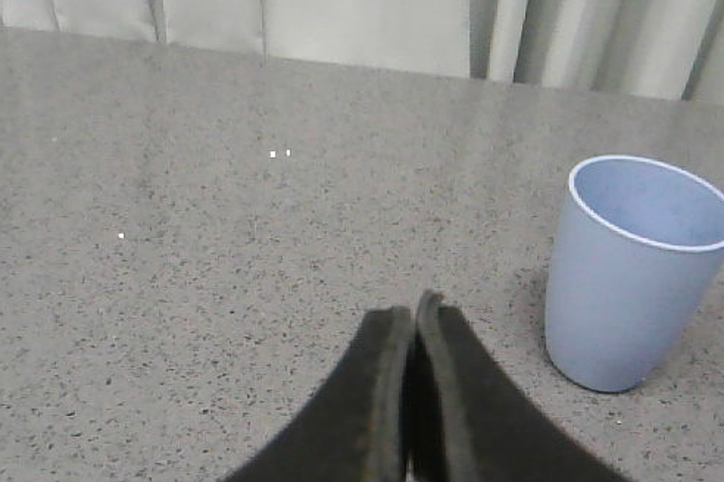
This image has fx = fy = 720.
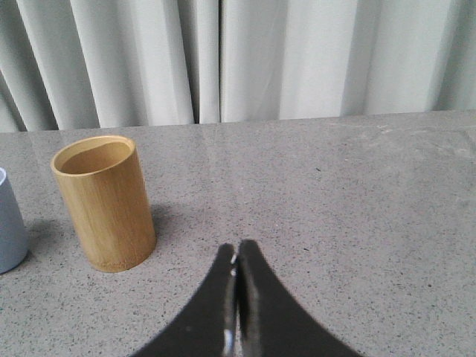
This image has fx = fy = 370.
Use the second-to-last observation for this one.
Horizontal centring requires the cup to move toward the left.
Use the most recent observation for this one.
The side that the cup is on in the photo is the left.
